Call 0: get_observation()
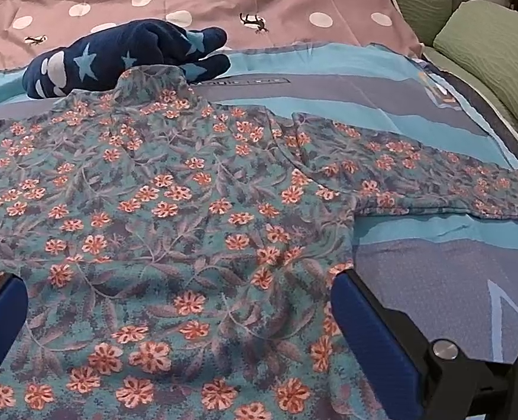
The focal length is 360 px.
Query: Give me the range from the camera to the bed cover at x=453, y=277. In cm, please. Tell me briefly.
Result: It's roughly 25.2 centimetres from the lens.
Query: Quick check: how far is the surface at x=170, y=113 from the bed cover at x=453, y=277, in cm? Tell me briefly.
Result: Roughly 34.3 centimetres.
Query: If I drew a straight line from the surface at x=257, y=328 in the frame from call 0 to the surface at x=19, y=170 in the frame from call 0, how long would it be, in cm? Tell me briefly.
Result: approx 29.3 centimetres
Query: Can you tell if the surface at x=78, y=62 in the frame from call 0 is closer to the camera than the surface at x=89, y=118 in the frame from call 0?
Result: no
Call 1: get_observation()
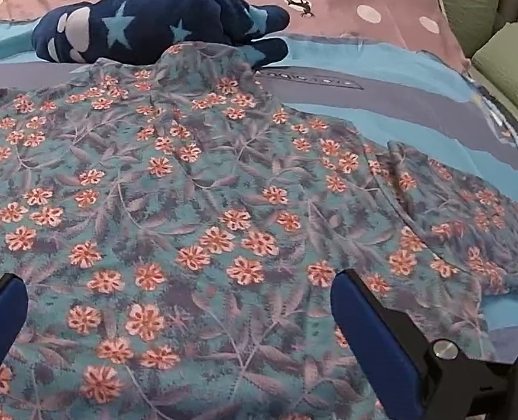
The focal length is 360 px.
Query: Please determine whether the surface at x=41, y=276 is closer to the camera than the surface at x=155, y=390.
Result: no
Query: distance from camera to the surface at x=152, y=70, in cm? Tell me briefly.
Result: I'd say 35.4 centimetres.
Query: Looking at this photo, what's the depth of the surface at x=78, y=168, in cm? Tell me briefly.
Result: Looks like 23.8 centimetres.
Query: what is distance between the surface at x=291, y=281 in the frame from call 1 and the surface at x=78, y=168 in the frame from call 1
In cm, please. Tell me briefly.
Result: Around 16.7 centimetres.
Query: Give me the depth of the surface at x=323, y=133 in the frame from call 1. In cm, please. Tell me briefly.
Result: Estimated at 31.5 centimetres.
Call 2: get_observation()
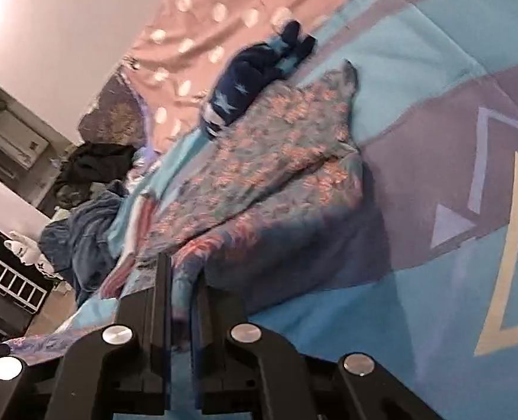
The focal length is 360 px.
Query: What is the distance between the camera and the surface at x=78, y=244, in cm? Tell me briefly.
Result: Looks like 123.5 centimetres.
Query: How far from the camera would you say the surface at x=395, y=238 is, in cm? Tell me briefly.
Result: Depth: 27.9 centimetres.
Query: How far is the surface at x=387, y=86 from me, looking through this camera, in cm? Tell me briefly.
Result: 40.2 centimetres or so.
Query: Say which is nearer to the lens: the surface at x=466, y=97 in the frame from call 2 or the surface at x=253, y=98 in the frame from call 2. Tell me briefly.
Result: The surface at x=466, y=97 in the frame from call 2 sits closer.
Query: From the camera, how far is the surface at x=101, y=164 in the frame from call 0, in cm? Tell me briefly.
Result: Depth: 32.2 centimetres.
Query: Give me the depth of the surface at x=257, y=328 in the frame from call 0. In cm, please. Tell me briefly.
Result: Close to 18.9 centimetres.
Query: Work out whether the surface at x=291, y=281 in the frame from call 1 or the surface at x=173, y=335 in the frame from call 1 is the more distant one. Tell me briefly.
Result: Farther: the surface at x=291, y=281 in the frame from call 1
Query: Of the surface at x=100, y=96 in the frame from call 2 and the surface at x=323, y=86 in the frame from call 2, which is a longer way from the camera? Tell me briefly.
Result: The surface at x=100, y=96 in the frame from call 2 is farther.
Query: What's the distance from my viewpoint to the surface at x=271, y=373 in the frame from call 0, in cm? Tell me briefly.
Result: Roughly 18.1 centimetres from the viewpoint.
